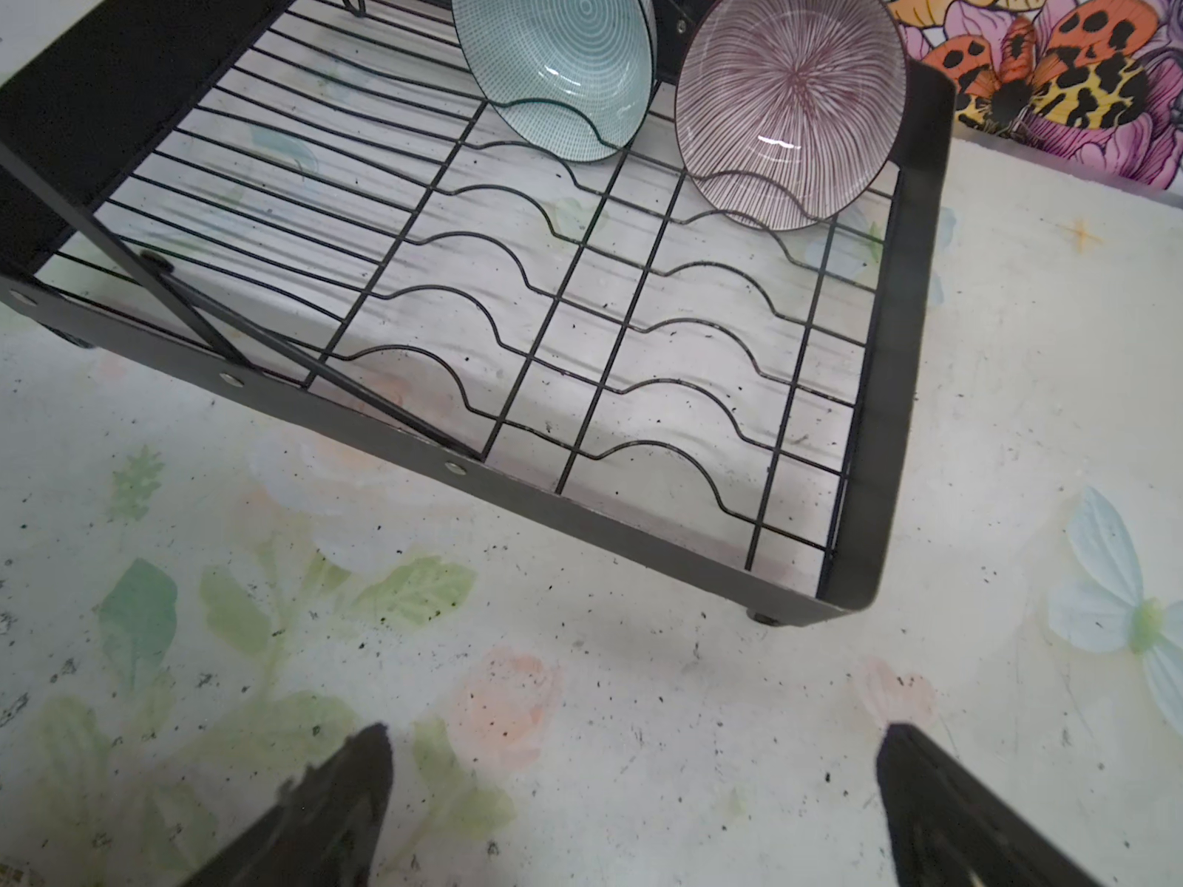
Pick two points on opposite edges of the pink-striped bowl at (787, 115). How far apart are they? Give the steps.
Physical size ≈ 11.5 cm
Opposite edges: (674, 115), (903, 115)
Size in pixels = 903 − 674 = 229 px
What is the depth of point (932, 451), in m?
0.27
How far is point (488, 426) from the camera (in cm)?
24.9
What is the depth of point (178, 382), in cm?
25.1
